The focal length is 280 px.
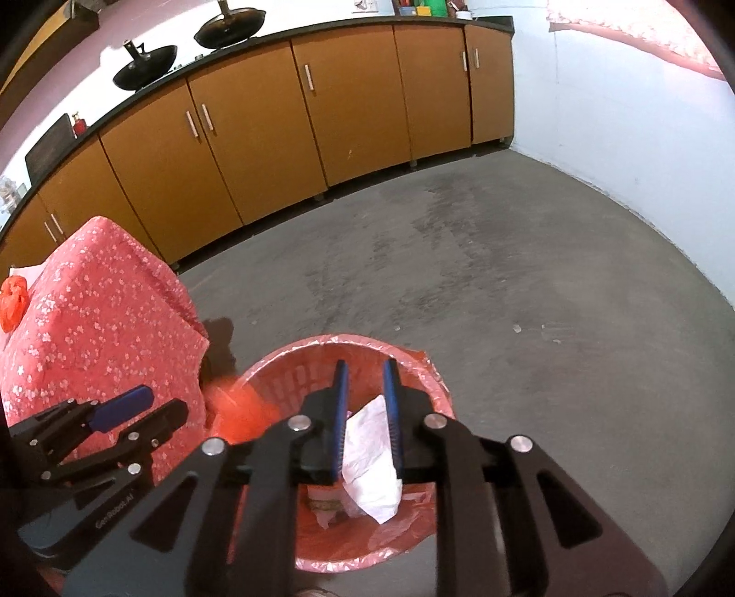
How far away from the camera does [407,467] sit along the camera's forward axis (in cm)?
6.5

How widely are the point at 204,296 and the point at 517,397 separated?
100.7 cm

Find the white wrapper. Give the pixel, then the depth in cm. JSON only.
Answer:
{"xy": [371, 464], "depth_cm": 28.2}

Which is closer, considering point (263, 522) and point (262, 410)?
point (263, 522)

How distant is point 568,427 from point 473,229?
0.68 m

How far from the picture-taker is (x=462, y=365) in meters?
0.58

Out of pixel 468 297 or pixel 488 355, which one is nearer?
pixel 488 355

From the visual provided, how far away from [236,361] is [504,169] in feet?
4.60

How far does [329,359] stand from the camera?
357mm

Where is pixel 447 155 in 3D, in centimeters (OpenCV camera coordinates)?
(44.4, -78.2, 134.2)

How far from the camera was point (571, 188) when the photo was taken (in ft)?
3.30

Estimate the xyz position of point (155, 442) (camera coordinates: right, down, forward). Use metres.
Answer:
(-0.111, 0.075, 0.103)

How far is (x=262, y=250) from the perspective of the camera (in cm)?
101.4

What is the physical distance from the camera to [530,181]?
1.07 meters

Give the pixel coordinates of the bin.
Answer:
[431, 368]

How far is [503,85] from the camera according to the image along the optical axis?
104.3 centimetres

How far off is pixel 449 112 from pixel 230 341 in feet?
4.31

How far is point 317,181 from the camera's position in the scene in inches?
42.37
